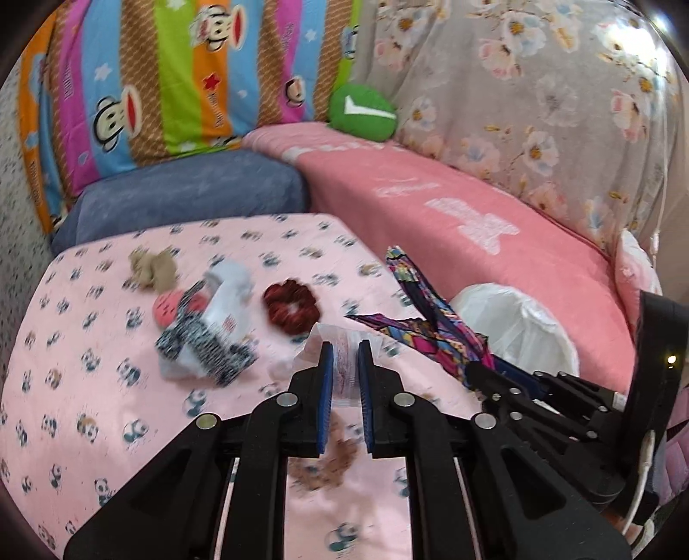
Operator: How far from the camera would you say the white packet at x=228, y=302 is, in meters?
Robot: Approximately 0.270 meters.
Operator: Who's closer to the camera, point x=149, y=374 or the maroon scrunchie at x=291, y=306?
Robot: Point x=149, y=374 sits closer.
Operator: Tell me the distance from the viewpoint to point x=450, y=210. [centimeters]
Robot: Its depth is about 61.3 centimeters.
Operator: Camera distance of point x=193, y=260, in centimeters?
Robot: Roughly 37.4 centimeters.
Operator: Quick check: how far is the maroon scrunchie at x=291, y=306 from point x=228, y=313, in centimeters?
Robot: It comes to 8.1 centimeters.
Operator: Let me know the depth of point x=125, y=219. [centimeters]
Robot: Its depth is about 45.4 centimeters.
